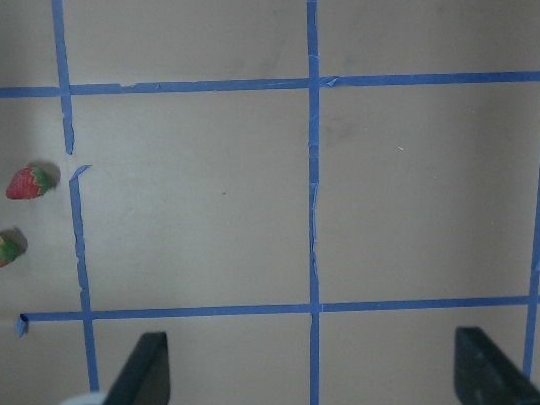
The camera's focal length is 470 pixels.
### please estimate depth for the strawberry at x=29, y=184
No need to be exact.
Seen from the camera, the strawberry at x=29, y=184 lies at a depth of 45 cm.

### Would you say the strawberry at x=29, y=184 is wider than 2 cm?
yes

